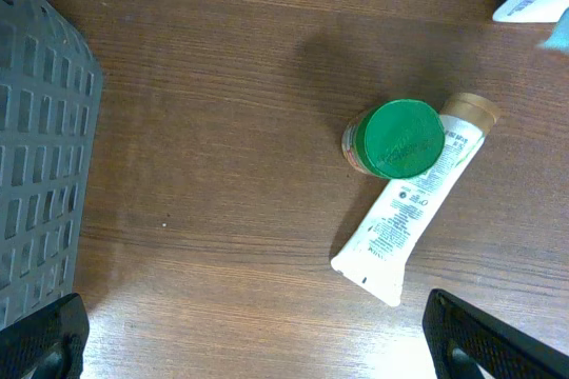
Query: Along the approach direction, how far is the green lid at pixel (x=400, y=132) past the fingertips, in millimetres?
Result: 199 millimetres.
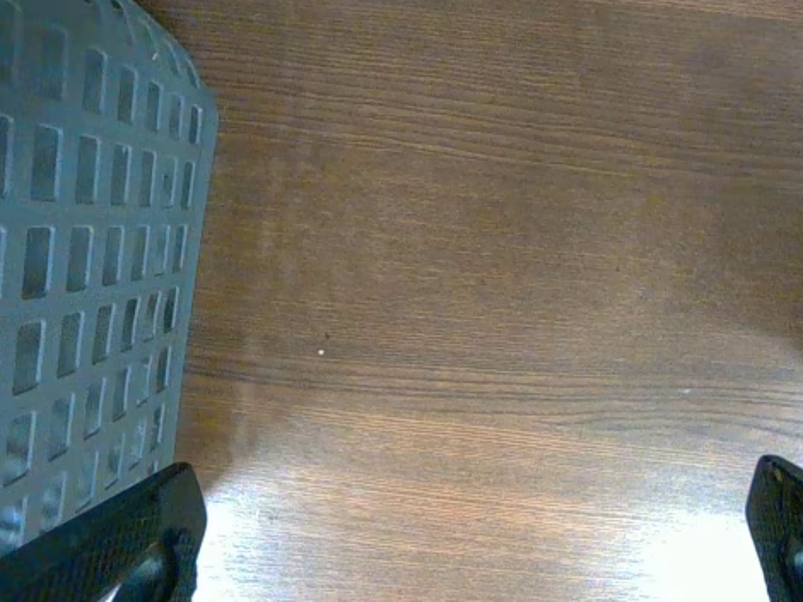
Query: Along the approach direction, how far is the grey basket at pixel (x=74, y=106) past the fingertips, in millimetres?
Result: 153 millimetres.
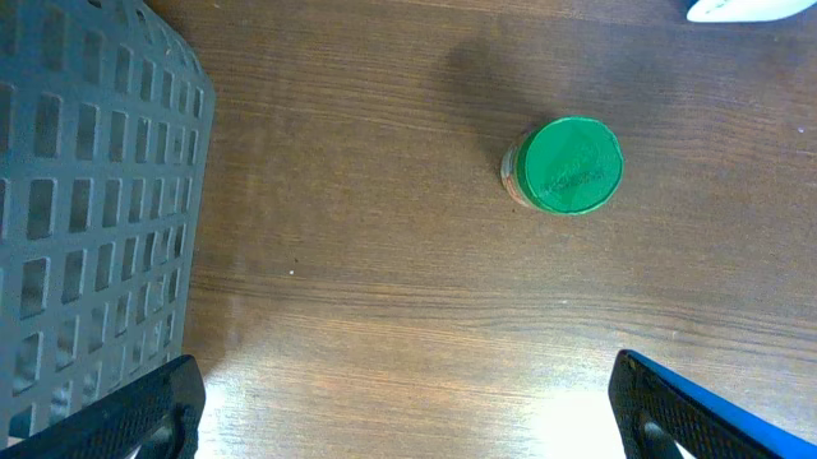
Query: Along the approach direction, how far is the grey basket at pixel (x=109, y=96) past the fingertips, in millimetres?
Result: 153 millimetres.
